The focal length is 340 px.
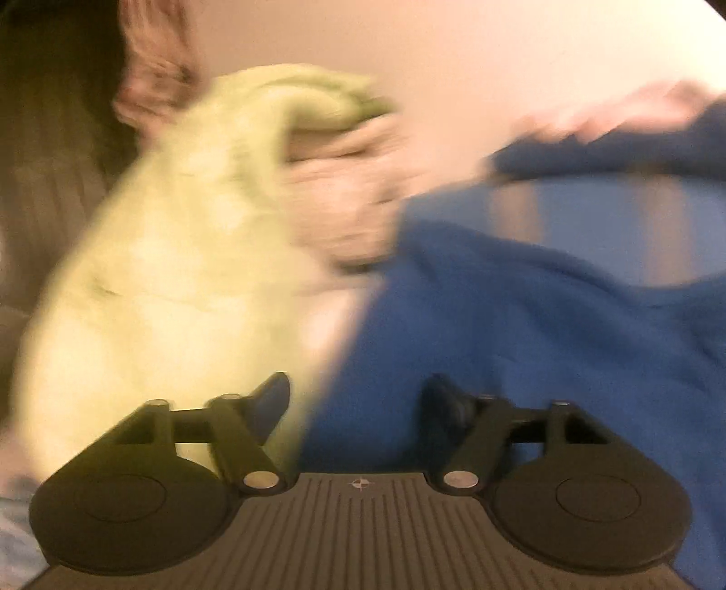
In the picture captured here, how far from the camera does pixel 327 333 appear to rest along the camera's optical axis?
0.356 meters

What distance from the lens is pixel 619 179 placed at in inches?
12.41

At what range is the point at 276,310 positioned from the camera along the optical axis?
270 millimetres

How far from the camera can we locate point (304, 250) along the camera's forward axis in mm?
443

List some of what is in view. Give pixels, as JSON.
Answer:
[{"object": "jacket", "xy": [522, 327]}]

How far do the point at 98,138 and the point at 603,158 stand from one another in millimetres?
1563

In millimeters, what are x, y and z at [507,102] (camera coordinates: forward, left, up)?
(576, -310, 428)

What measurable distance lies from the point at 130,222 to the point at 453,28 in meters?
0.738

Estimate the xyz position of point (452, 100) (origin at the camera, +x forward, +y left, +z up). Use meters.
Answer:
(0.632, -0.202, 0.453)

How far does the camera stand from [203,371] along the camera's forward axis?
210 mm

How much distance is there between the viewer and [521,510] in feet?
0.156

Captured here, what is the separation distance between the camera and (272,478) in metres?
0.060

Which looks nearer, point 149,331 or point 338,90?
point 149,331

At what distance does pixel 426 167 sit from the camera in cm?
73.9

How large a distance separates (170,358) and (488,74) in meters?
0.760

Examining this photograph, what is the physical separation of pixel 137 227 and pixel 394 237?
0.337 meters

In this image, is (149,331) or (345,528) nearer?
(345,528)

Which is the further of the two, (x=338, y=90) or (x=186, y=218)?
(x=338, y=90)
